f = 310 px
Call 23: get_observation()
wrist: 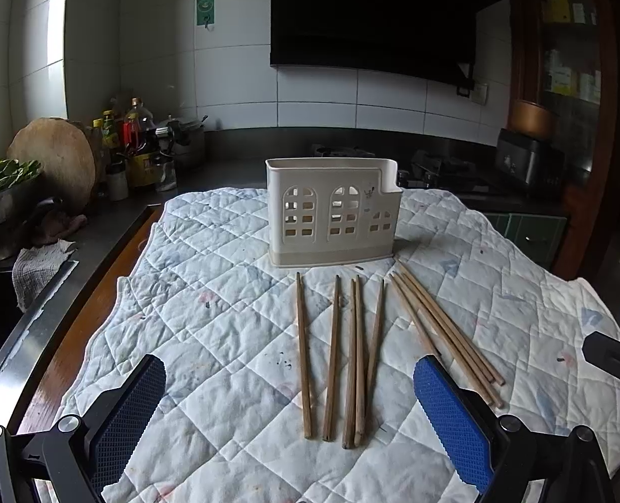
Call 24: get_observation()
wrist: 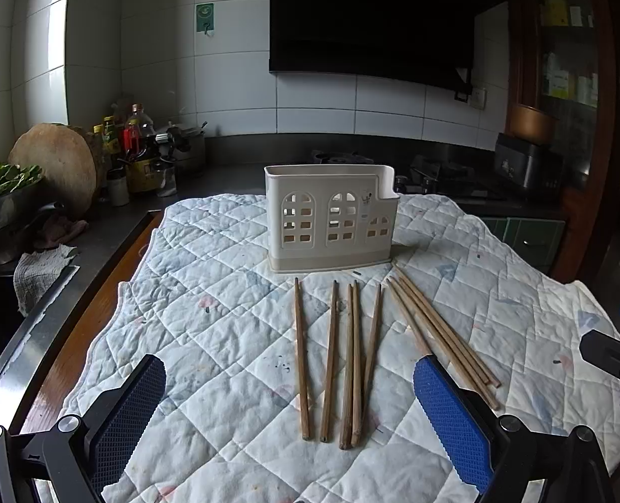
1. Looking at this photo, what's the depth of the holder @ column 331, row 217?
419 millimetres
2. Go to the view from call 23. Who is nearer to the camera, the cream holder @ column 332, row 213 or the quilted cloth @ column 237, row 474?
The quilted cloth
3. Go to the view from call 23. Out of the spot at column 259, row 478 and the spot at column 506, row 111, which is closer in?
The spot at column 259, row 478
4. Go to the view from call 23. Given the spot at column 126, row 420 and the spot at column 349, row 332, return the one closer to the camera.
The spot at column 126, row 420
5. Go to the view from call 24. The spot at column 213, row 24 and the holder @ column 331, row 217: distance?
1090 millimetres
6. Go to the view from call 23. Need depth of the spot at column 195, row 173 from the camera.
987 millimetres
